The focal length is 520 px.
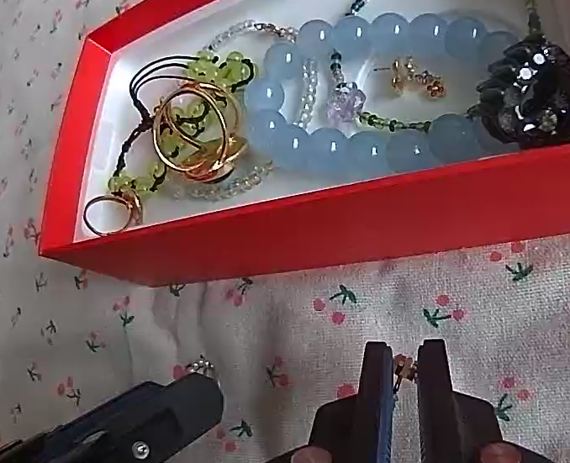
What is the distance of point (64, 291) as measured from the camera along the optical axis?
0.236 meters

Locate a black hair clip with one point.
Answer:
[535,96]

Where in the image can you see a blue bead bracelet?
(337, 137)

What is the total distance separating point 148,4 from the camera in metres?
0.180

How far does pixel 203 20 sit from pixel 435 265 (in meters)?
0.118

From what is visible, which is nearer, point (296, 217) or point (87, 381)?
point (296, 217)

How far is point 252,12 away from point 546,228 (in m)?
0.116

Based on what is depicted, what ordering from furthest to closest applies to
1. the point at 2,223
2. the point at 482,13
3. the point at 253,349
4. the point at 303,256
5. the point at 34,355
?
the point at 2,223, the point at 34,355, the point at 253,349, the point at 303,256, the point at 482,13

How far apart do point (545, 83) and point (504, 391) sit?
8.4cm

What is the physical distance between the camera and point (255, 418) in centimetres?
16.8

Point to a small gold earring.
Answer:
(403,373)

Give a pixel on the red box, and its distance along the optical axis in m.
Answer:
(337, 221), 0.124 m

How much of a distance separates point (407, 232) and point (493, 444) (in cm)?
6.3

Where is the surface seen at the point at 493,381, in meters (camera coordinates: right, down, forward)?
(0.056, 0.042, 0.131)

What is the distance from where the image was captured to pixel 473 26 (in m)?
0.118

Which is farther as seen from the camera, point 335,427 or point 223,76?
point 223,76

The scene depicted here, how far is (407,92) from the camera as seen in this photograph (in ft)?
0.415

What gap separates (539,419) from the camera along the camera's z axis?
0.398 ft

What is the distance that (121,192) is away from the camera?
0.571 ft

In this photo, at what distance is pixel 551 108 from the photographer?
3.68 inches

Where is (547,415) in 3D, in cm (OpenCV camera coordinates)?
(6.9, 5.1, 12.1)
